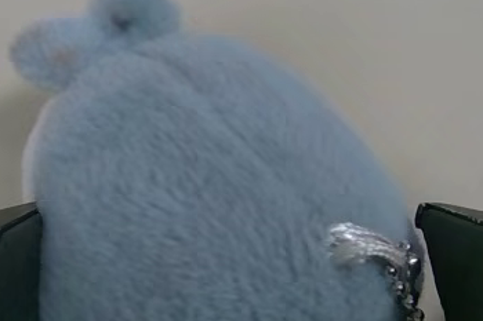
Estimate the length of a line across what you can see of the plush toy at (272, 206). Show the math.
True span ≈ 5.9 cm
Edge pixels: (45, 234), (397, 192)
Apparent span = √((397 - 45)² + (234 - 192)²) = 354 px
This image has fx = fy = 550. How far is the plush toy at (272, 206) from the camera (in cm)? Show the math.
Distance = focal length · true span / apparent span = 550 · 5.9 / 354 = 9.2 cm
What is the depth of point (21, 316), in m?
0.080
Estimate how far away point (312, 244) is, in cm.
8.0
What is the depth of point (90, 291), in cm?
8.2
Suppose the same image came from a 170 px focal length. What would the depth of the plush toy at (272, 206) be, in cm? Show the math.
Distance = focal length · true span / apparent span = 170 · 5.9 / 354 = 2.8 cm
